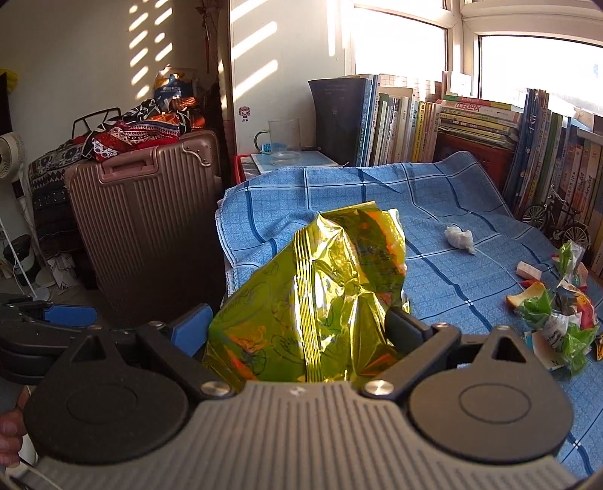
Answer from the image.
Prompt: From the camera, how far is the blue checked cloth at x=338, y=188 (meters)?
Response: 0.487

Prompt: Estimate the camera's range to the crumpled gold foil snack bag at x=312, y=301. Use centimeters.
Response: 12.5

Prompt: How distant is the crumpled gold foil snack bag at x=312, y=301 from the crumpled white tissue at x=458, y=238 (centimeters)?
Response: 33.4

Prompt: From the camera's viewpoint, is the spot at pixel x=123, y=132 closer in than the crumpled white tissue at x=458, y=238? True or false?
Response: False

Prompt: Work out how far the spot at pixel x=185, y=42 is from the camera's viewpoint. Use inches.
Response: 43.2

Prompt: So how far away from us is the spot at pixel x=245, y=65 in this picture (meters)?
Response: 0.611

